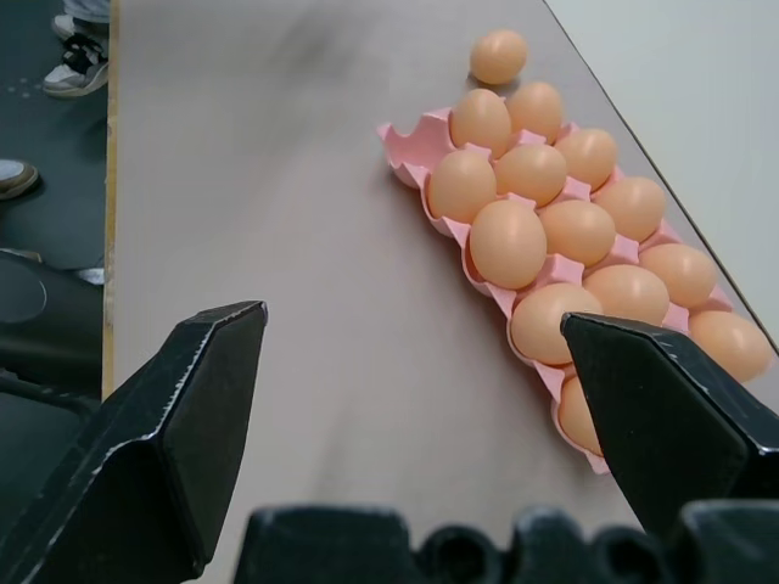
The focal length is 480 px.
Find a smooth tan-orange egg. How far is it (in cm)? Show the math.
Pixel: (685, 268)
Endpoints: (661, 245), (706, 297)
Span in pixels = sqrt((706 - 661)**2 + (297 - 245)**2) = 69 px
Actual span ~ 3.7 cm
Distance = focal length * actual span / span in pixels = 480 * 3.7 / 69 = 25.7 cm
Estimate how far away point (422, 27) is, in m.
0.412
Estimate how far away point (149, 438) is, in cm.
5.6
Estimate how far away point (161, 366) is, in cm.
6.6
